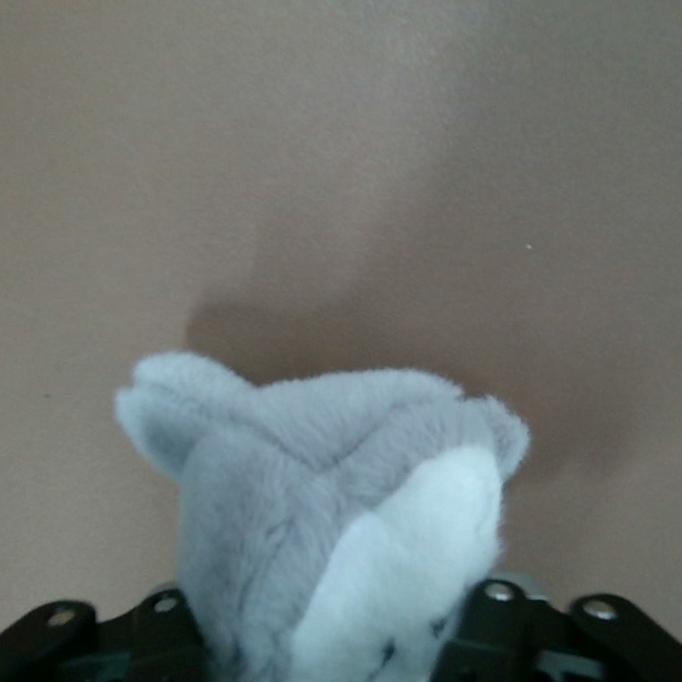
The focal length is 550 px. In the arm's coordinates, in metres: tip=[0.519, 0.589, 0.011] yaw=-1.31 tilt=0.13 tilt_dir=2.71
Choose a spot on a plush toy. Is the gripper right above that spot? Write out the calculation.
Plush toy: at (336, 513)
Going straight down, the gripper lands at: (361, 529)
Gap right in the picture ≈ 0.001 m
Gap up in the picture ≈ 0.030 m
Picture right, in the arm's axes = (cos(yaw), sin(yaw)) = (cos(-1.31), sin(-1.31)) = (0.258, -0.966)
Picture up, in the arm's axes = (-sin(yaw), cos(yaw)) = (0.966, 0.258)
Move = gap right · picture right + gap up · picture up = 0.001 · (0.258, -0.966) + 0.030 · (0.966, 0.258) = (0.029, 0.007) m
New position = tip + move = (0.519, 0.589) + (0.029, 0.007) = (0.548, 0.596) m
Distance to move = √(0.029² + 0.007²) = 0.030 m
Lined up (within 0.02 m)? 0.030 ≥ 0.02, so no
